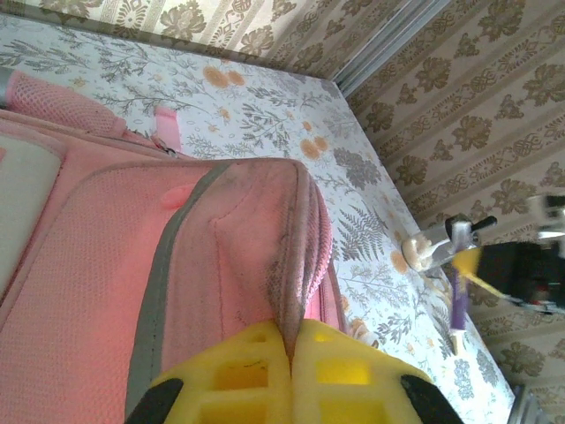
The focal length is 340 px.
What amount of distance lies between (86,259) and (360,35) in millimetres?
675

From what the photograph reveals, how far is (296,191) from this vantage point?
4.66 inches

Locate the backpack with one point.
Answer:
[221, 246]

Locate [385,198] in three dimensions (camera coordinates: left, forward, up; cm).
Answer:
(-18.8, 64.7, 2.7)

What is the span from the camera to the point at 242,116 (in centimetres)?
49.5

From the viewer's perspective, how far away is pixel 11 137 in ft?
0.719

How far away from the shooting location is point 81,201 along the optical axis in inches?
8.73

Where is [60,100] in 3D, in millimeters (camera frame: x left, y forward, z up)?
(177, 268, 88)

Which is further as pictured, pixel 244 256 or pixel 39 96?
pixel 39 96

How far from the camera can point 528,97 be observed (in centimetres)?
58.0

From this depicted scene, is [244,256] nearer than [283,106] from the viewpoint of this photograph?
Yes

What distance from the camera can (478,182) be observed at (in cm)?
65.1

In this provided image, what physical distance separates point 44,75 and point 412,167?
0.651 m

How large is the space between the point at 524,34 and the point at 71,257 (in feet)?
2.368

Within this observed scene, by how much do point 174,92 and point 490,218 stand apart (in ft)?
1.583

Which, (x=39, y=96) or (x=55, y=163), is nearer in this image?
(x=55, y=163)

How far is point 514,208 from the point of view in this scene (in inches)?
24.30

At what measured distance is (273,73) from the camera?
1.985 feet
